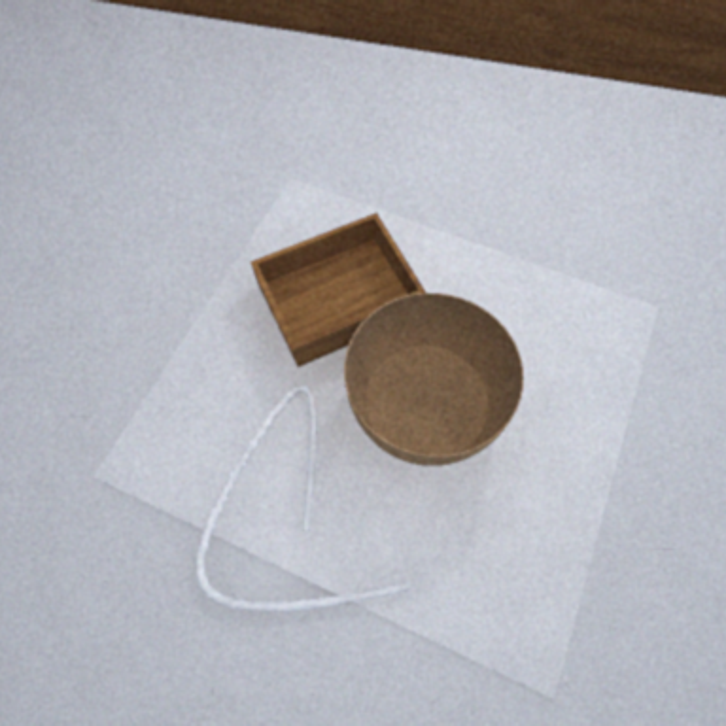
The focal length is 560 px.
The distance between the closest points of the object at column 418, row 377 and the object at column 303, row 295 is 0.4 inches.
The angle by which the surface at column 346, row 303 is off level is 0 degrees.
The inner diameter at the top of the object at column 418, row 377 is 4.6 inches.
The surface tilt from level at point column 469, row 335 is 75 degrees.
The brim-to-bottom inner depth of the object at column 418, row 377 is 2.3 inches.
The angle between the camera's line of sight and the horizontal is 65 degrees.
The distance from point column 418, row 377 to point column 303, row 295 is 4.7 inches.
